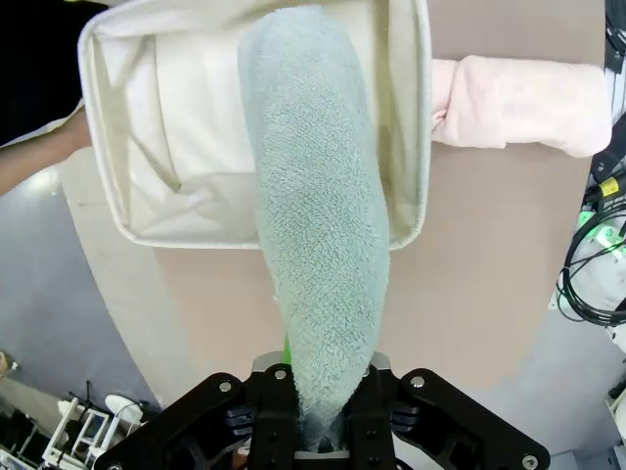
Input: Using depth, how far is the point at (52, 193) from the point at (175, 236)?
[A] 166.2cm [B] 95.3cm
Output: [A] 166.2cm
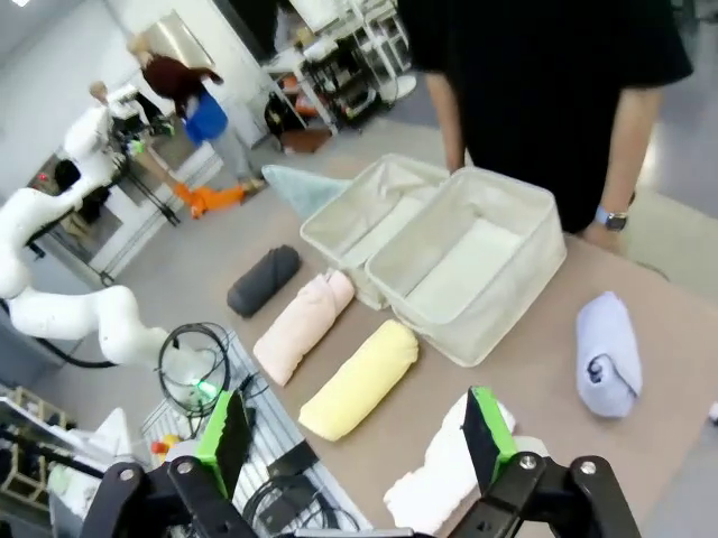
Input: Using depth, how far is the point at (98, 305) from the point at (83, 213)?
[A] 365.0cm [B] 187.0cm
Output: [A] 365.0cm
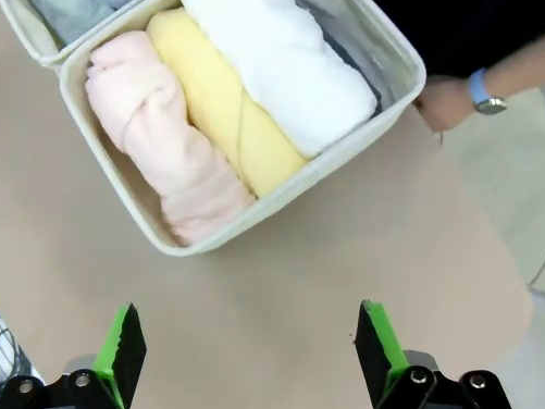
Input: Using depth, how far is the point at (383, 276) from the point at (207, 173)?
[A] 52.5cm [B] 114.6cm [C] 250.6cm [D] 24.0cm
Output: [D] 24.0cm
